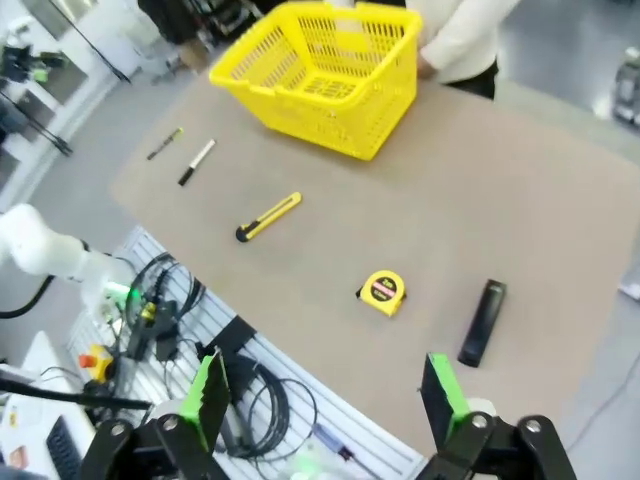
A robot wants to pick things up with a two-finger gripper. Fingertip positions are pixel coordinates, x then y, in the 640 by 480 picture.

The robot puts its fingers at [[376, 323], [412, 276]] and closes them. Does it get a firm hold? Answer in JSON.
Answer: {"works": true}

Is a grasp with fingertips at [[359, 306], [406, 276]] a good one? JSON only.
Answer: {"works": true}

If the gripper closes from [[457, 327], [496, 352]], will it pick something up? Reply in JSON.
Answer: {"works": true}

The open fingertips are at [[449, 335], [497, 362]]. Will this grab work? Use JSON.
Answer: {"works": true}

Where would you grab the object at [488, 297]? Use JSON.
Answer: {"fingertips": [[466, 318], [499, 331]]}

